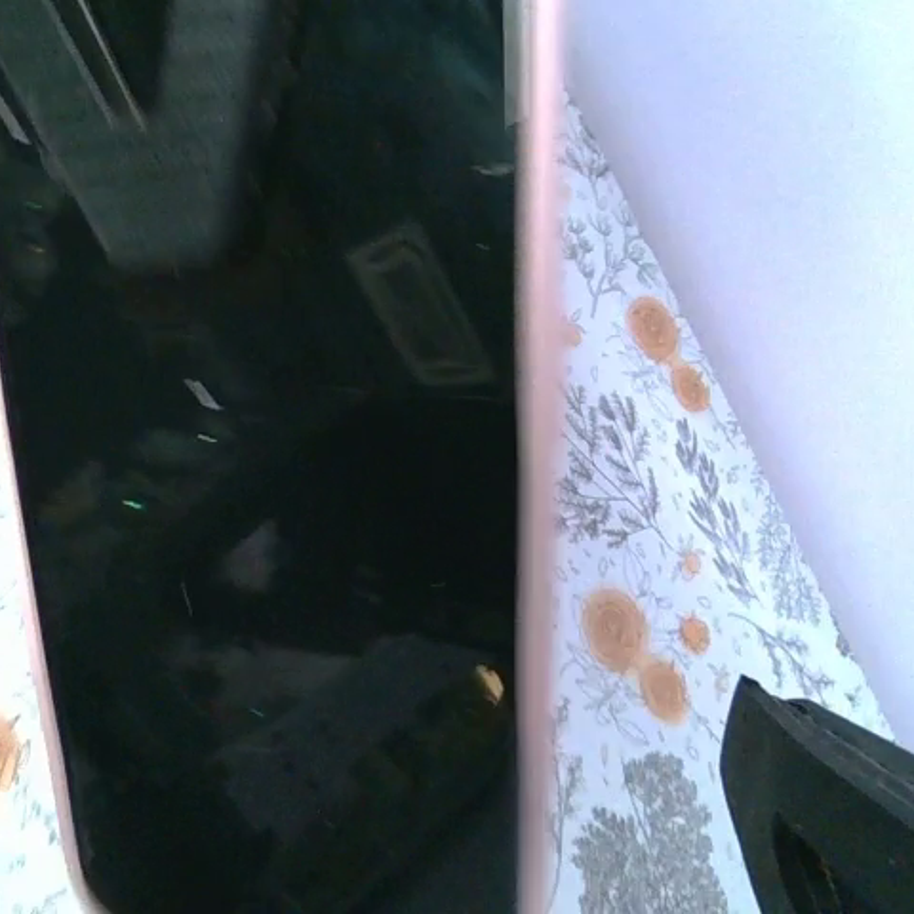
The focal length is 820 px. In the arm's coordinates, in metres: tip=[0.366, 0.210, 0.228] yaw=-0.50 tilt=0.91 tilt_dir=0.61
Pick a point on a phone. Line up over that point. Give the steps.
Phone: at (261, 419)
Spot straight below the gripper: (61, 752)
Gap right in the image ≈ -0.016 m (as if seen from straight overhead; perspective puts the point's pixel right of the landing spot)
Gap up in the image ≈ 0.039 m
Image right, in the arm's axes = (cos(yaw), sin(yaw)) = (cos(-0.50), sin(-0.50)) = (0.878, -0.479)
Image up, in the arm's axes = (-sin(yaw), cos(yaw)) = (0.479, 0.878)
Move = gap right · image right + gap up · image up = -0.016 · (0.878, -0.479) + 0.039 · (0.479, 0.878) = (0.005, 0.042) m
Goal = tip + move = (0.366, 0.210) + (0.005, 0.042) = (0.371, 0.252) m
Length of the move = √(0.005² + 0.042²) = 0.042 m
Already lined up (within 0.02 m)? 0.042 ≥ 0.02, so no
